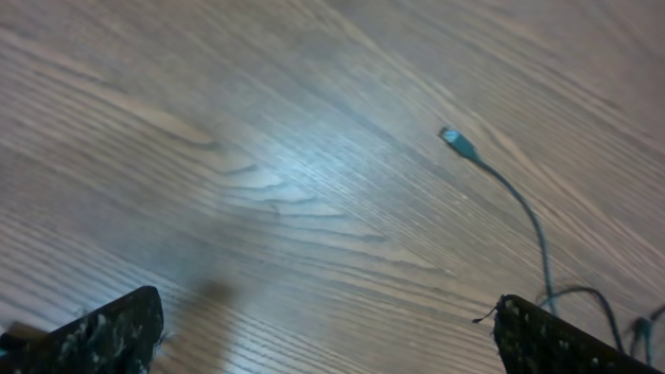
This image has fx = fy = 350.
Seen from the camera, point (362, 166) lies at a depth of 33.1cm.
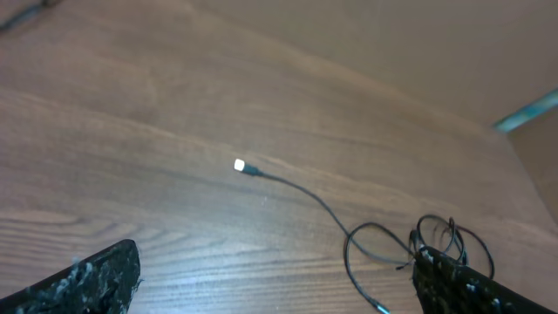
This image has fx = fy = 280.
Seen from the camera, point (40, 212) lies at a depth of 33.2cm.
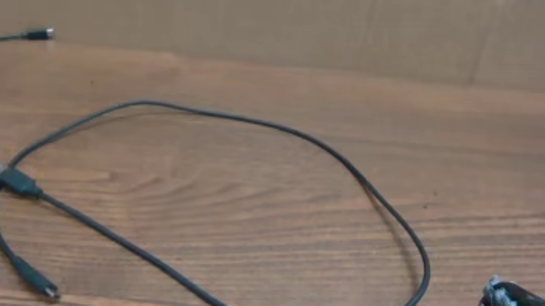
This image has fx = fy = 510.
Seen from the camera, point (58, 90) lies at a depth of 49.1cm.
